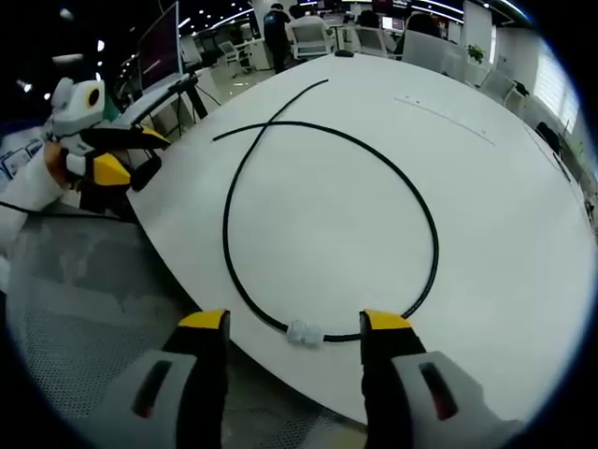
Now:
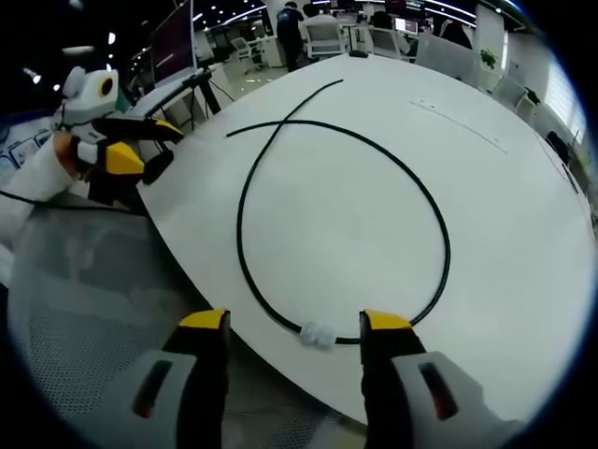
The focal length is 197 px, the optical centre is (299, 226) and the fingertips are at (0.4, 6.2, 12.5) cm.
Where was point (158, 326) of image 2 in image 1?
[151, 331]
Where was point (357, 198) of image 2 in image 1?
[343, 197]
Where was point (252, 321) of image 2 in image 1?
[241, 322]
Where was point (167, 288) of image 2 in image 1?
[160, 295]
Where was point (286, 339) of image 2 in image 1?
[274, 338]
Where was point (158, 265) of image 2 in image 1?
[149, 271]
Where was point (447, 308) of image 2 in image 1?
[437, 302]
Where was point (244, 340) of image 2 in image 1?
[233, 340]
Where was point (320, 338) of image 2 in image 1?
[307, 336]
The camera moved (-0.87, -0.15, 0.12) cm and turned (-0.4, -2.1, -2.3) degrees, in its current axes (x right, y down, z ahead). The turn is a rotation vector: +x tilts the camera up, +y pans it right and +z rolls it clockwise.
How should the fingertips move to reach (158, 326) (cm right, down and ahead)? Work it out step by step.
In image 1: (151, 331)
Lens distortion: too large to triangulate
Estimated depth ≈ 14.5 cm
Right of the camera ≈ -14.5 cm
Down from the camera ≈ 10.4 cm
From the fingertips = (right, down, depth) - fingertips = (-14.5, 10.4, 14.5) - (0.4, 6.2, 12.5) = (-14.9, 4.2, 2.0) cm
Would closing now pinch that exact spot? no
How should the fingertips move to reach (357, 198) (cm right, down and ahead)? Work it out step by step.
In image 1: (343, 197)
Lens distortion: small
With the camera's turn undone = (343, 197) rotated by (0.4, 2.1, 2.3) degrees = (352, 197)
Parallax in x = 352 - 357 = -5 px, too small to triangulate
Estimated depth ≈ 23.5 cm
Right of the camera ≈ 7.2 cm
Down from the camera ≈ -3.4 cm
From the fingertips = (right, down, depth) - fingertips = (7.2, -3.4, 23.5) - (0.4, 6.2, 12.5) = (6.8, -9.6, 11.0) cm
Would closing now pinch that exact spot? no
